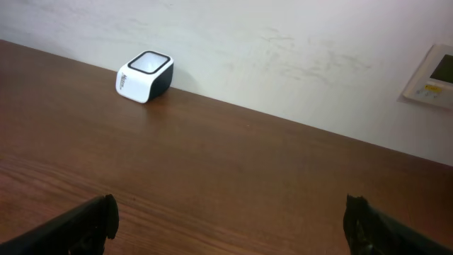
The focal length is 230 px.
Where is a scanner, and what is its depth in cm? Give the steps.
Position in the image: (145, 76)
Edge pixels: (120, 68), (170, 85)
Apparent span = sqrt((170 - 120)^2 + (85 - 68)^2) = 53 px
Real span ≈ 12.5 cm
Distance from the camera = focal length * real span / apparent span = 230 * 12.5 / 53 = 54.2 cm
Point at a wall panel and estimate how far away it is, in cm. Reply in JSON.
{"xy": [432, 78], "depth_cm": 51.0}
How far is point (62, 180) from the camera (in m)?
0.294
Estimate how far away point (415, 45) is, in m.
0.494
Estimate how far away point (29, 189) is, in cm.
27.3
